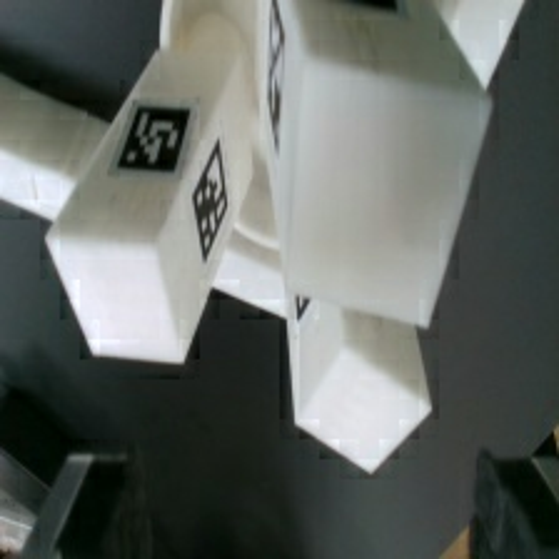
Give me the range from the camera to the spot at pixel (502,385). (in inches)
11.1 in.
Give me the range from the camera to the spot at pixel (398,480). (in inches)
13.9 in.
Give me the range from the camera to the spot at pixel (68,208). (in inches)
5.0 in.
